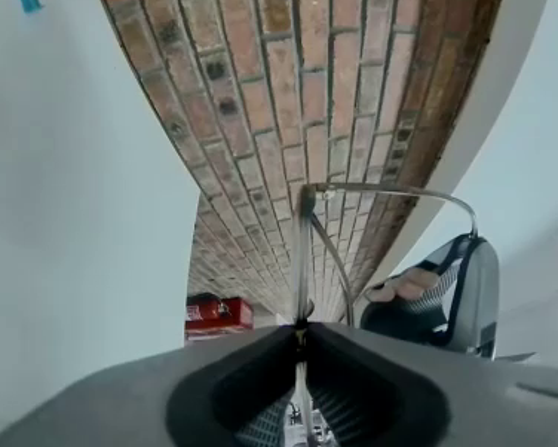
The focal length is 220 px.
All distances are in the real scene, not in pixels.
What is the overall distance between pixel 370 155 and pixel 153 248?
0.568m

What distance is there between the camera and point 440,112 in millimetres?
454

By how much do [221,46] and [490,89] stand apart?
532 millimetres

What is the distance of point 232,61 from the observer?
346 millimetres

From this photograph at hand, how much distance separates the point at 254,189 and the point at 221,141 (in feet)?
0.598

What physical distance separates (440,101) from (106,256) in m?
0.739

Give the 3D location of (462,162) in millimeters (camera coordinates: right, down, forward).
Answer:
(467, -157, 455)

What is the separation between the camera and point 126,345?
0.282 m

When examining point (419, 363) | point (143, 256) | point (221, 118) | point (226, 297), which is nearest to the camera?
point (419, 363)

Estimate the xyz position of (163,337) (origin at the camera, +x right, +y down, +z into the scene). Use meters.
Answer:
(-0.212, 0.207, 0.366)

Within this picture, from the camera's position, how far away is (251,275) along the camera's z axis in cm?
118.9

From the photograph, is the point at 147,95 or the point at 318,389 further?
the point at 147,95

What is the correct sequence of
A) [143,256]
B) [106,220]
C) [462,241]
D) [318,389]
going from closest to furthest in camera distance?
[318,389]
[462,241]
[106,220]
[143,256]

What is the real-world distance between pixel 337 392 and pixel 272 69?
458 millimetres

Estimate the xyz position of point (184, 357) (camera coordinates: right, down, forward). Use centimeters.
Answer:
(-3.4, 4.7, 7.1)

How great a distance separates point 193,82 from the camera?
1.211 feet

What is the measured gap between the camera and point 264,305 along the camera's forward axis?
69.71 inches

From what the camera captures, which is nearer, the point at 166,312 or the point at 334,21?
the point at 334,21

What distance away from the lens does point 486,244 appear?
4.73 inches

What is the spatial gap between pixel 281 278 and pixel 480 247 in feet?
3.981

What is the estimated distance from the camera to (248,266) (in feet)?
3.563

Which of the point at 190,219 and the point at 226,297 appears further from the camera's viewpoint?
the point at 226,297

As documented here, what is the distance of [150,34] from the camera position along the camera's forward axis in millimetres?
284
